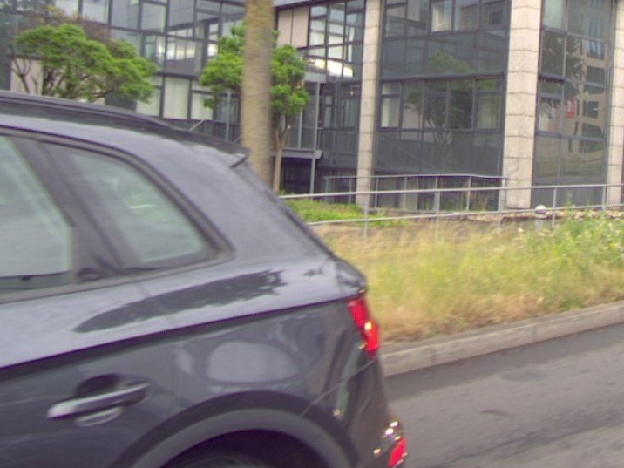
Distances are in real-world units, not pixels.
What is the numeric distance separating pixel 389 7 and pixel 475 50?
5.42m

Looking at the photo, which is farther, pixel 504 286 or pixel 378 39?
pixel 378 39

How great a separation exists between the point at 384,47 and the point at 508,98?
684cm

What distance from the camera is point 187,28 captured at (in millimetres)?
42641

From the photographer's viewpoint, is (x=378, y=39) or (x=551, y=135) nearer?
(x=551, y=135)

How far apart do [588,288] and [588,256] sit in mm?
706

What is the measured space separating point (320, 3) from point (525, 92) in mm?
12823

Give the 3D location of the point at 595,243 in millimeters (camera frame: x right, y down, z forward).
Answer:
(2806, 86, 8492)

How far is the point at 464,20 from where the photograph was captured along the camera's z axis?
3148 centimetres

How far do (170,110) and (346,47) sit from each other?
32.8 meters

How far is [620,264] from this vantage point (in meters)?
9.35

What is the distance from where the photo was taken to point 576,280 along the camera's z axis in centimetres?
775

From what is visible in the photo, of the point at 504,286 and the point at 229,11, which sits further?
the point at 229,11

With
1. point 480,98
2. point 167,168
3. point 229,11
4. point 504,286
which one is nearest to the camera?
point 167,168

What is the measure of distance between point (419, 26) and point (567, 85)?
28.3 feet

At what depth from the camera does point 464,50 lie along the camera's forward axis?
29287 millimetres

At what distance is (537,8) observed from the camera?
26907mm

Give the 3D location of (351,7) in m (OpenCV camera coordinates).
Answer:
(1.63, -8.81, 34.27)

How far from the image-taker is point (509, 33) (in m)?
27.6

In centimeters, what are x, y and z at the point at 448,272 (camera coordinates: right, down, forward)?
(126, 33, 797)

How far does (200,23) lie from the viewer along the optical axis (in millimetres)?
42933

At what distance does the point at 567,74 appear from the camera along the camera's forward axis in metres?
28.1

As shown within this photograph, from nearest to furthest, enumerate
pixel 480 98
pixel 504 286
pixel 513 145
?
pixel 504 286 < pixel 513 145 < pixel 480 98
